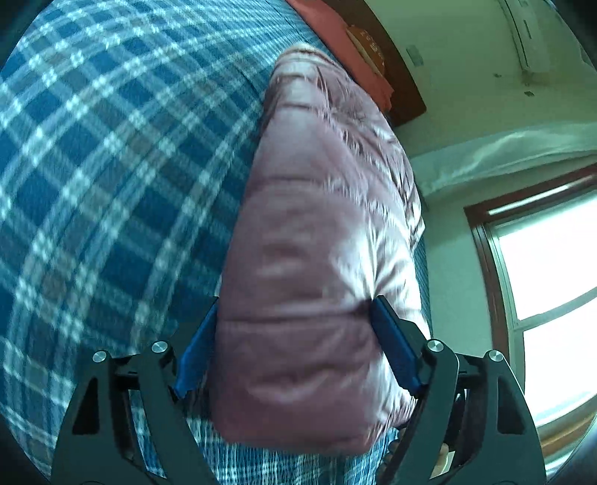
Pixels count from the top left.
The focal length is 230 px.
<question>Find the distance between point <344, 287> and the camera.
1) 20 cm 2) 9 cm</question>
<answer>2) 9 cm</answer>
<question>When you look at this photo, can you tell me which of the two, point <203, 124> or point <287, 201>, is positioned farther away from the camera that took it?
1) point <203, 124> 2) point <287, 201></question>
<answer>1) point <203, 124></answer>
<question>Please report the distance between the lens and point <205, 339>.
1) 8 cm 2) 6 cm 3) 4 cm 4) 12 cm</question>
<answer>1) 8 cm</answer>
<question>Find the depth of point <227, 84>.
1) 8 cm 2) 16 cm</question>
<answer>2) 16 cm</answer>
<question>What's the depth of point <364, 332> in this frame?
1) 3 cm 2) 5 cm 3) 9 cm 4) 18 cm</question>
<answer>3) 9 cm</answer>
<question>Distance of point <369, 191> from the lens?
1) 14 cm 2) 10 cm</question>
<answer>1) 14 cm</answer>
<question>Between point <227, 84> and point <205, 339>, how far is it?
1) 20 cm 2) 4 cm 3) 2 cm 4) 9 cm</question>
<answer>1) 20 cm</answer>
